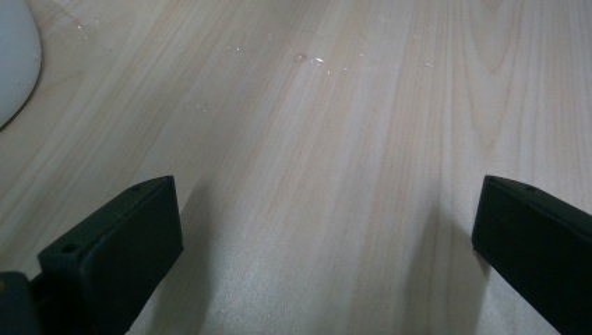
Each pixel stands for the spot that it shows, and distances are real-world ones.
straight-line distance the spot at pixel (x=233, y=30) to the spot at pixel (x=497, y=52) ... 12 centimeters
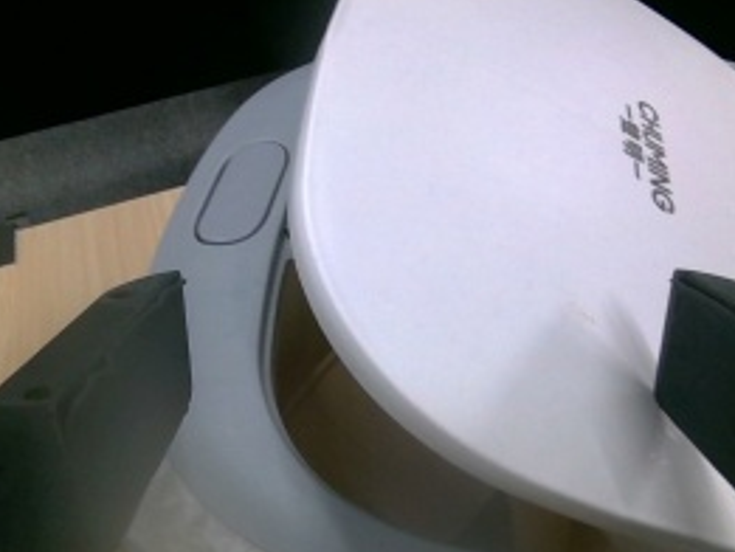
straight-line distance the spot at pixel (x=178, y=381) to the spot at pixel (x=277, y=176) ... 9 centimeters
